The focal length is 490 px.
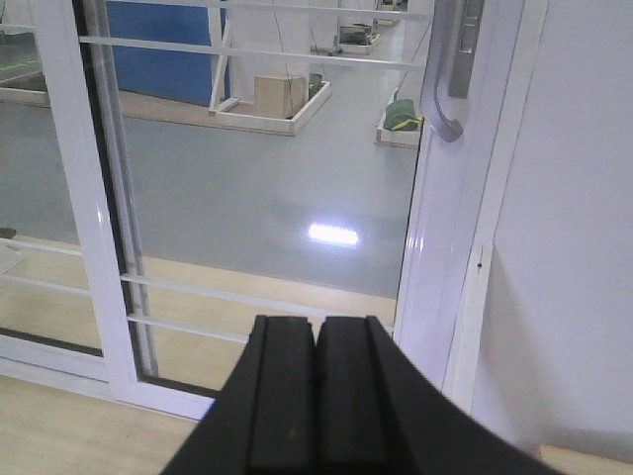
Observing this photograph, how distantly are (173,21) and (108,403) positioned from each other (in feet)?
2.92

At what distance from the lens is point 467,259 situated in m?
0.80

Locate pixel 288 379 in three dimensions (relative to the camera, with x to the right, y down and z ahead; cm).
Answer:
(-0.5, 2.9, 9.0)

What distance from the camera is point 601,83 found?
66.2cm

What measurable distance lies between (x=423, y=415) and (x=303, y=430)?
0.75 inches

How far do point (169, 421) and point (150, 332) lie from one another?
239 millimetres

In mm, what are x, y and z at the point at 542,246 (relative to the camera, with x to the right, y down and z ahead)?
(355, 40, 778)

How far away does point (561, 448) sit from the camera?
2.934ft

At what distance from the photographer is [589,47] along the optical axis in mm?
646

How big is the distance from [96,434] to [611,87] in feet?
3.90

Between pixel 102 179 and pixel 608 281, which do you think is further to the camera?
pixel 102 179

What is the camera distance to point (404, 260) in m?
0.83

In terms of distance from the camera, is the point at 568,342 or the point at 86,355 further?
the point at 86,355

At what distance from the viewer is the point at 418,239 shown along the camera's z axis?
0.81m

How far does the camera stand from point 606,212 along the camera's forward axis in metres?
0.73

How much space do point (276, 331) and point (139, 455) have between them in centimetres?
113.3

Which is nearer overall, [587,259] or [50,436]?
[587,259]

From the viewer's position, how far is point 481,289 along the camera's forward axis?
2.585 feet

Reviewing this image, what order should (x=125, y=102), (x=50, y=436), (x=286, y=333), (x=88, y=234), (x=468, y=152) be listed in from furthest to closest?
1. (x=50, y=436)
2. (x=88, y=234)
3. (x=125, y=102)
4. (x=468, y=152)
5. (x=286, y=333)

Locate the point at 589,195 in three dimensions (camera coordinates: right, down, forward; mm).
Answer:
(402, -39, 729)

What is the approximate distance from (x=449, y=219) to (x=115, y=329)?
0.73m

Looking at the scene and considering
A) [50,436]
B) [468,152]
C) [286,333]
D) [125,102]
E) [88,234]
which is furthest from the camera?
[50,436]

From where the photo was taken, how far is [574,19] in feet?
2.08
